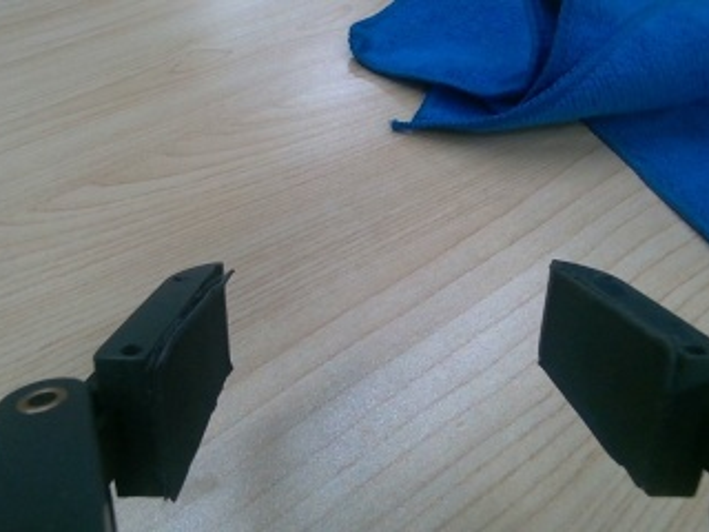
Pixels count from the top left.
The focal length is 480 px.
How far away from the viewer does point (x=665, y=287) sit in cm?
16.6cm
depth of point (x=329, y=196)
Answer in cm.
18.4cm
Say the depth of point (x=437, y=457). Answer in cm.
13.3cm
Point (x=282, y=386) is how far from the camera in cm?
14.2cm
